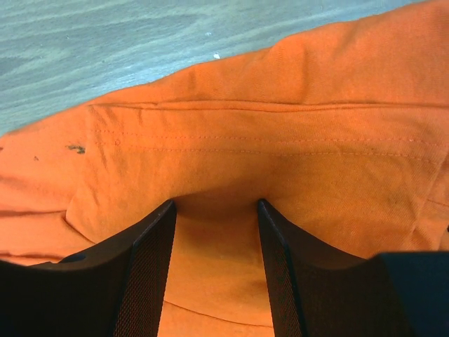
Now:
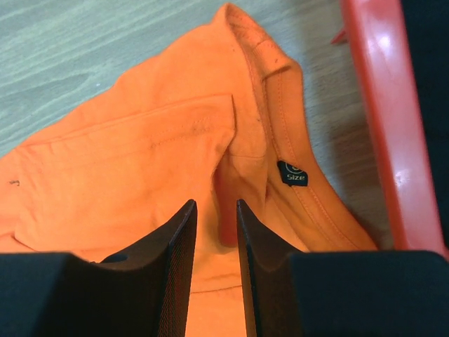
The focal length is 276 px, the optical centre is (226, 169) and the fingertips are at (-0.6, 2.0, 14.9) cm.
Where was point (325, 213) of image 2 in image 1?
out of view
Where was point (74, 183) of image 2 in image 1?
[162, 169]
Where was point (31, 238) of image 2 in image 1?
[87, 224]
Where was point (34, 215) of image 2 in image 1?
[97, 197]
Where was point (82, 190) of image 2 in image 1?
[171, 181]
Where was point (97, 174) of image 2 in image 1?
[199, 166]
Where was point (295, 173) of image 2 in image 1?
out of view
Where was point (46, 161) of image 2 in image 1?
[129, 131]
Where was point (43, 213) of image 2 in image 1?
[109, 197]
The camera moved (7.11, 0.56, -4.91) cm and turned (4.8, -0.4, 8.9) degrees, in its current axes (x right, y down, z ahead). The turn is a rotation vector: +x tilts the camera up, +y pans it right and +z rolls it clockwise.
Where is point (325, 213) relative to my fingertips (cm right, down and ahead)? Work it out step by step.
Match in image 1: out of view, so can't triangulate
Depth ~ 17.5 cm
Right of the camera = (x - centre x) * depth / focal length = (325 - 226) * 17.5 / 276 = 6.3 cm
Down from the camera = (y - centre y) * depth / focal length = (213 - 169) * 17.5 / 276 = 2.8 cm
Offset = (right, down, depth) - fingertips = (6.3, 2.8, 17.5) - (-0.6, 2.0, 14.9) = (6.9, 0.8, 2.6) cm
Would the fingertips close on that exact spot? no
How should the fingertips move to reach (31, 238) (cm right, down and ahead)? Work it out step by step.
Match in image 1: (87, 224)
Lens distortion: small
Without the rotation = (87, 224) rotated by (-4.8, 0.4, -8.9) degrees = (98, 270)
Disparity in x = 98 - 31 = 67 px
Pixels from centre = 98 - 226 = -128 px
Depth = (focal length * move right - pixels from centre * move ahead) / disparity = (276 * 7.11 - (-128) * (-4.91)) / 67 = (1962.36 - 628.48) / 67 = 1333.88 / 67 = 19.9 cm
Right of the camera ~ -14.3 cm
Down from the camera ~ 5.0 cm
Offset = (right, down, depth) - fingertips = (-14.3, 5.0, 19.9) - (-0.6, 2.0, 14.9) = (-13.7, 3.0, 5.0) cm
Would the fingertips close on that exact spot? no
